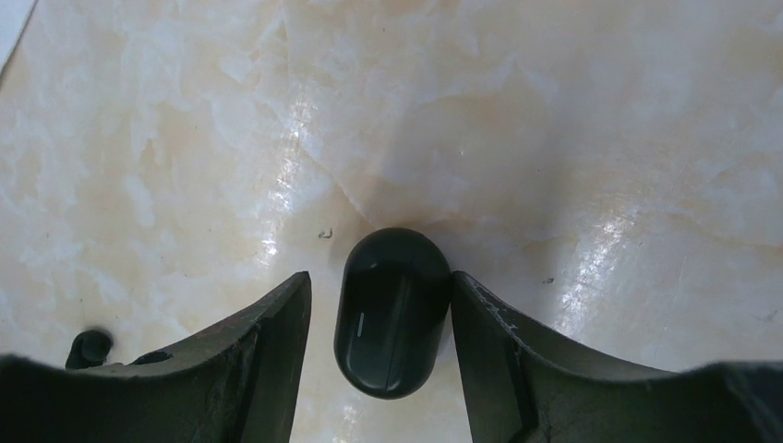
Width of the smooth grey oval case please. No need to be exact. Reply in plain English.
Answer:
Width-wise, the smooth grey oval case comes in at 37 millimeters.
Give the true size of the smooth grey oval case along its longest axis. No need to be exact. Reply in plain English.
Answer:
End to end, the smooth grey oval case spans about 62 millimeters.
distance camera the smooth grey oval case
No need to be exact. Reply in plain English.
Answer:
Along the camera's viewing axis, the smooth grey oval case is 133 millimeters out.
